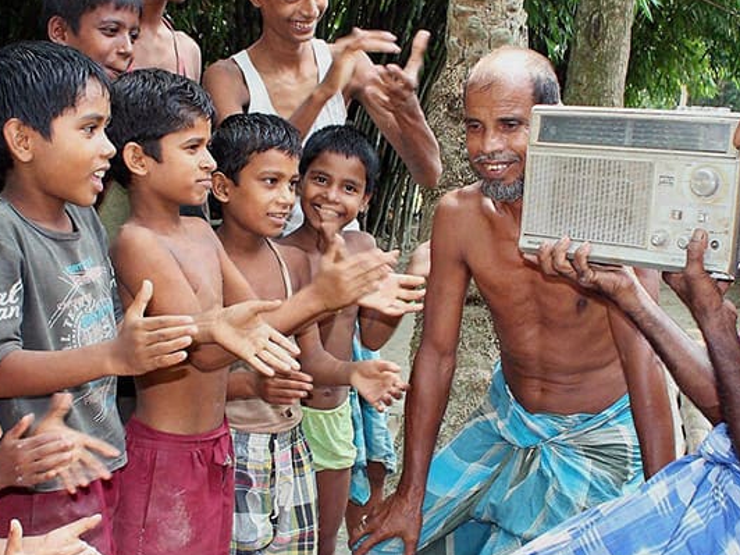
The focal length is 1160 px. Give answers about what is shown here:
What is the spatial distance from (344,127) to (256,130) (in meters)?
0.45

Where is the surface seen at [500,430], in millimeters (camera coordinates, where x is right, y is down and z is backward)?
(306, 361, -2763)

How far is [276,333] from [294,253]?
36.5 inches

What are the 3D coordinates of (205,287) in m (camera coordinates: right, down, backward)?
(-0.36, 0.02, -2.50)

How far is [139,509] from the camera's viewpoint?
243cm

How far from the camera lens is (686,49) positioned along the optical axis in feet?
33.6

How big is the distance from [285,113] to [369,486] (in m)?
1.09

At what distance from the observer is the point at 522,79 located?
2.62m

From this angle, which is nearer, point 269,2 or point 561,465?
point 561,465

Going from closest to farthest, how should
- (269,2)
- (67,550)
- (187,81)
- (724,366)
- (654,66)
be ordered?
(67,550) < (724,366) < (187,81) < (269,2) < (654,66)

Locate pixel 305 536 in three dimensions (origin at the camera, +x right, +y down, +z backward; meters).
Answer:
(-0.16, 0.62, -2.78)

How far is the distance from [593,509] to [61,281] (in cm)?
112

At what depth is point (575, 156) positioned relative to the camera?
7.64 feet

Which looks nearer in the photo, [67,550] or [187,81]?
[67,550]

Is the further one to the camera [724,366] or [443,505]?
[443,505]

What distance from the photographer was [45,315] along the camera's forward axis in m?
2.23

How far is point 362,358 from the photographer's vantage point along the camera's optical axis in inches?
131

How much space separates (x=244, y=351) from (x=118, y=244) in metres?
0.55

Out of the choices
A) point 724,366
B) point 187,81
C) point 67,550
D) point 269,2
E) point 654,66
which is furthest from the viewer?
point 654,66

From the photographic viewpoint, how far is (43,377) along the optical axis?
212cm

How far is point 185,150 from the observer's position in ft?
8.16

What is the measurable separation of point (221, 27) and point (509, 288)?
4811mm

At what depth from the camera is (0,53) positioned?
2.43m
